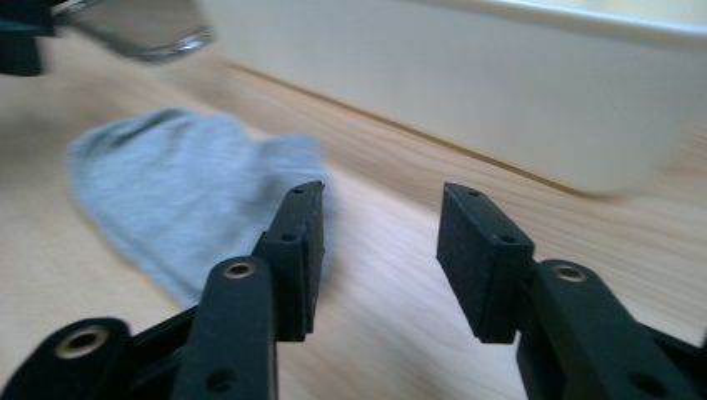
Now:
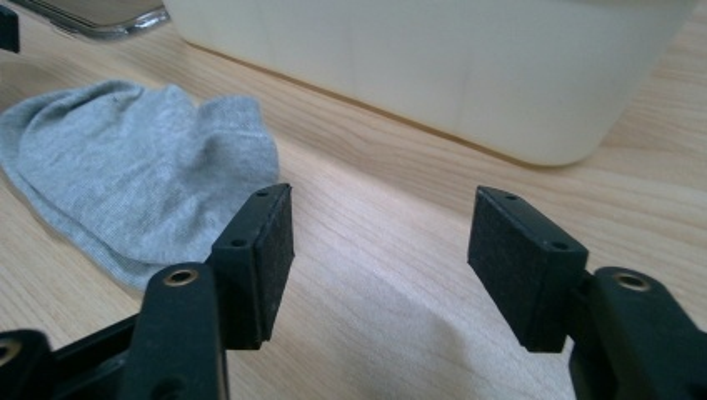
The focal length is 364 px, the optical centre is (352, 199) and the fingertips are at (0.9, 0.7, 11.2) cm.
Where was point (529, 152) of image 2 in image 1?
[575, 177]
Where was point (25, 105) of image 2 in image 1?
[89, 135]
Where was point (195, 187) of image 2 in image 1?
[253, 219]
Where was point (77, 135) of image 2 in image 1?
[137, 164]
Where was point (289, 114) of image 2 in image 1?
[334, 138]
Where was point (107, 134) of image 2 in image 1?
[166, 162]
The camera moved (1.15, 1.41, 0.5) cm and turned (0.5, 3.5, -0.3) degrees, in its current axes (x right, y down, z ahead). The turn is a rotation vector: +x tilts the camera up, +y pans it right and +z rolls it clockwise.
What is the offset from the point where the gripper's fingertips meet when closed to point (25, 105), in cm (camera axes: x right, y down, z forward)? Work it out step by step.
Same point in image 1: (89, 135)
Lens distortion: small
Without the rotation = (89, 135) rotated by (-0.5, -3.5, 0.3) degrees = (54, 134)
Shift in x = 54 - 25 = 29 px
Pixels from centre = 54 - 352 = -298 px
Depth = (focal length · move right - pixels from centre · move ahead) / shift = (364 · 1.15 - (-298) · 0.5) / 29 = (418.6 - (-149)) / 29 = 567.6 / 29 = 19.6 cm
Right of the camera ≈ -17.8 cm
Down from the camera ≈ -5.1 cm
Offset = (right, down, depth) - fingertips = (-17.8, -5.1, 19.6) - (0.9, 0.7, 11.2) = (-18.7, -5.8, 8.4) cm
Between the fingers? no
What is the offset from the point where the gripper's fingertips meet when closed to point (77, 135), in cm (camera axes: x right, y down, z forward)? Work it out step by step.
Same point in image 1: (137, 164)
Lens distortion: small
Without the rotation = (137, 164) rotated by (-0.5, -3.5, 0.3) degrees = (106, 165)
Shift in y = 165 - 135 = 30 px
Pixels from centre = 165 - 199 = -34 px
Depth = (focal length · move down - pixels from centre · move ahead) / shift = (364 · 1.41 - (-34) · 0.5) / 30 = (513.24 - (-17)) / 30 = 530.24 / 30 = 17.7 cm
Right of the camera ≈ -13.6 cm
Down from the camera ≈ -3.1 cm
Offset = (right, down, depth) - fingertips = (-13.6, -3.1, 17.7) - (0.9, 0.7, 11.2) = (-14.5, -3.8, 6.5) cm
Between the fingers? no
